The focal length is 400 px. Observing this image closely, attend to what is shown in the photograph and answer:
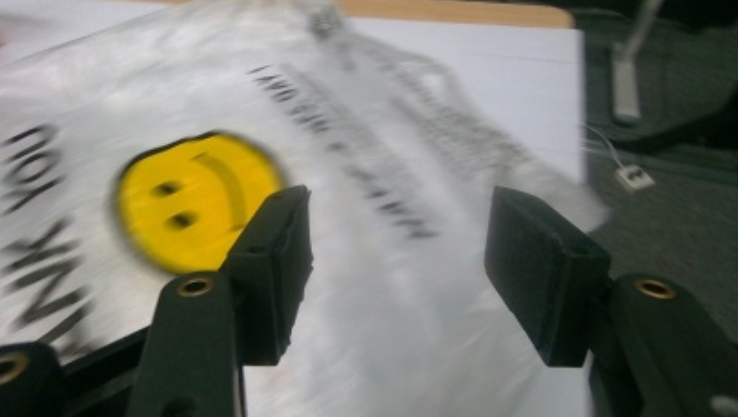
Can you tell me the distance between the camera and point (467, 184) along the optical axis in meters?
0.22

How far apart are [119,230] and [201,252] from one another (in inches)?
2.03

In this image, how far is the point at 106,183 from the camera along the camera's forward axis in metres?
0.23

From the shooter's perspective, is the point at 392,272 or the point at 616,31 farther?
the point at 616,31

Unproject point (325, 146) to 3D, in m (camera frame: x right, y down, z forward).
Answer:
(-0.026, -0.037, 0.238)

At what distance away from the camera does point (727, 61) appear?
55.44 inches

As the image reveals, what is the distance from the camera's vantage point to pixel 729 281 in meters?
0.92

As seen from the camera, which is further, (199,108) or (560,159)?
(199,108)

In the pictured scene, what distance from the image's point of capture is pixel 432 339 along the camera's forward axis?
0.17 m

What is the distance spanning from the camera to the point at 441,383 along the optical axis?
0.15m

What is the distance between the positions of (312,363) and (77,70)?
1.091 feet

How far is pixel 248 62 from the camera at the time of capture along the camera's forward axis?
299mm

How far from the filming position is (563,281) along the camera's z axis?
7.4 centimetres

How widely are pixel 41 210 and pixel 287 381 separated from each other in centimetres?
17.9

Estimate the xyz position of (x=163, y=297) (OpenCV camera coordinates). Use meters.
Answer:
(-0.034, 0.015, 0.066)

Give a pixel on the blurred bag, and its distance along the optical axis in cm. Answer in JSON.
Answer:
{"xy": [365, 170], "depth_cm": 22.4}

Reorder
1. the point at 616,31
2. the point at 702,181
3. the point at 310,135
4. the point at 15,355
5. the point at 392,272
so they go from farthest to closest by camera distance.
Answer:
the point at 616,31 → the point at 702,181 → the point at 310,135 → the point at 392,272 → the point at 15,355

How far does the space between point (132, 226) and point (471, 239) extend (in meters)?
0.18
